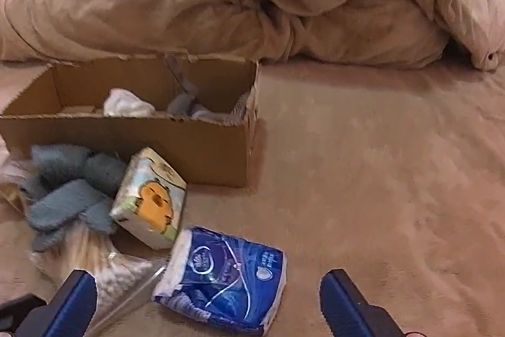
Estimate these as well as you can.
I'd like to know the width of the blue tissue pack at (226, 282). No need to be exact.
0.07 metres

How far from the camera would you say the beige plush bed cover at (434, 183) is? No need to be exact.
0.26 metres

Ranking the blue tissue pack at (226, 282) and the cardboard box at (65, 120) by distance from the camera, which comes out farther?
the cardboard box

